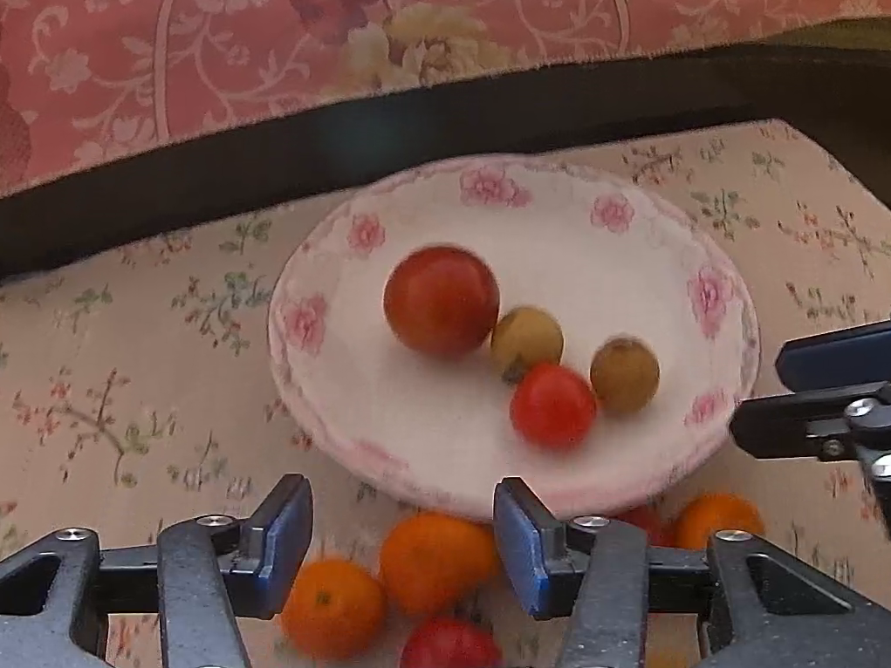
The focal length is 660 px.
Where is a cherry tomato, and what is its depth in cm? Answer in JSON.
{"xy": [551, 407], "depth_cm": 20.9}
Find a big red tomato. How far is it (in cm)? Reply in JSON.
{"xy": [444, 644], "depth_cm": 16.2}
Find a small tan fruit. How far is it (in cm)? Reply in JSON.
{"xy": [624, 371], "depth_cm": 21.9}
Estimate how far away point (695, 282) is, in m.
0.250
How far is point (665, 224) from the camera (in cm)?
26.5
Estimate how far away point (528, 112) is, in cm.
33.8
